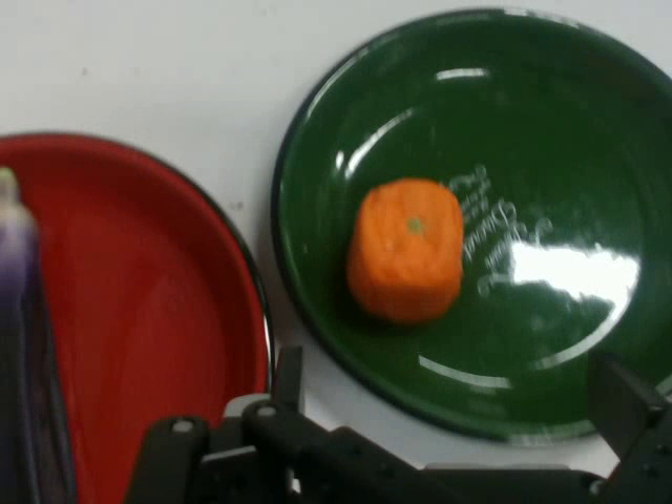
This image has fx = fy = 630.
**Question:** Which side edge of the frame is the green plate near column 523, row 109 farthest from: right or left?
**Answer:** left

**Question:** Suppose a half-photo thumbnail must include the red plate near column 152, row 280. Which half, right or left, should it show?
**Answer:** left

